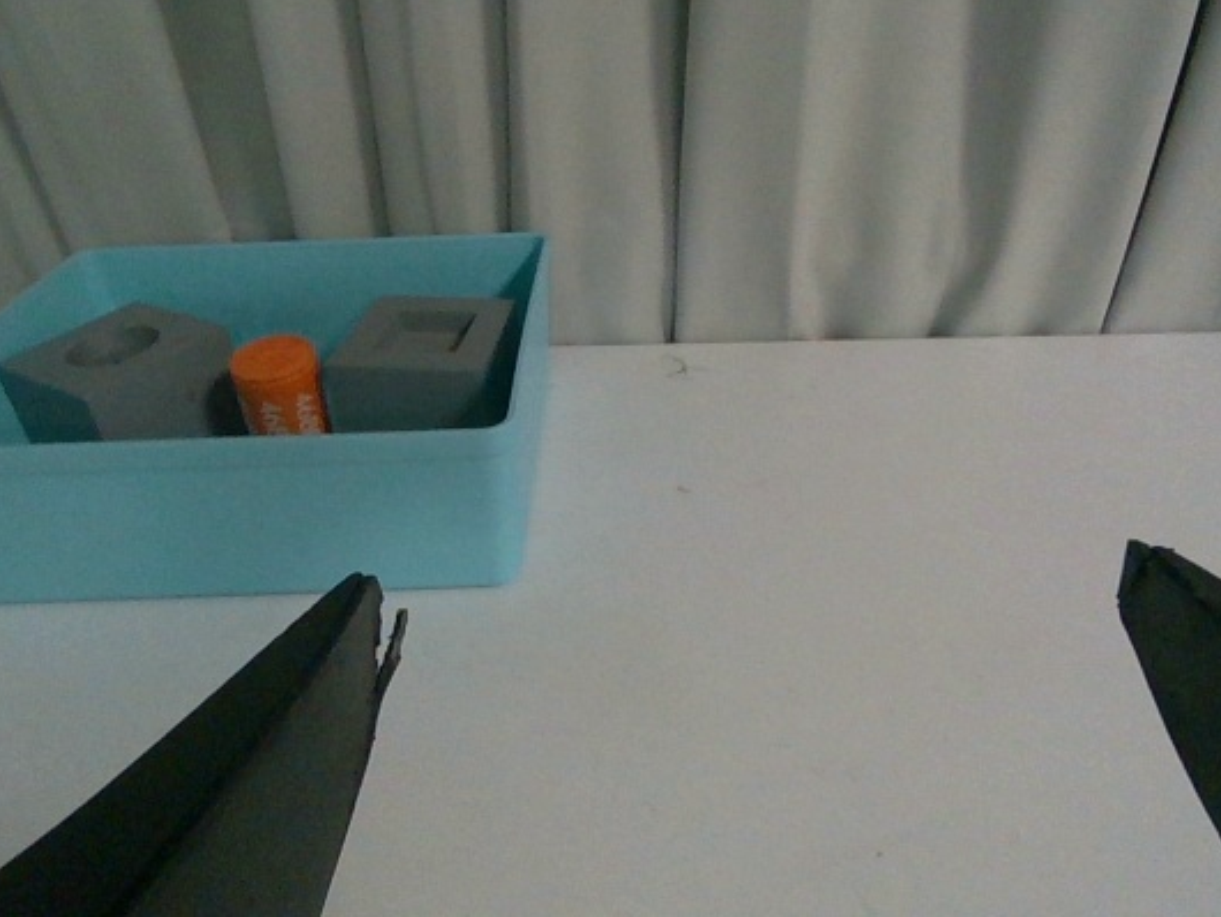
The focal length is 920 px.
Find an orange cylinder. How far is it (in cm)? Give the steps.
Pixel: (275, 369)
Edge pixels: (239, 393), (318, 380)
Apparent size = sqrt((318 - 239)^2 + (393 - 380)^2) = 80 px
Physical size: about 4.2 cm
Depth = focal length * physical size / apparent size = 920 * 4.2 / 80 = 48.3 cm
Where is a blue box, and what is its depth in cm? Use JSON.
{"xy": [381, 524], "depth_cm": 44.9}
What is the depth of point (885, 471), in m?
0.560
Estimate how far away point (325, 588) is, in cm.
47.5
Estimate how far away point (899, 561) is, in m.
0.492
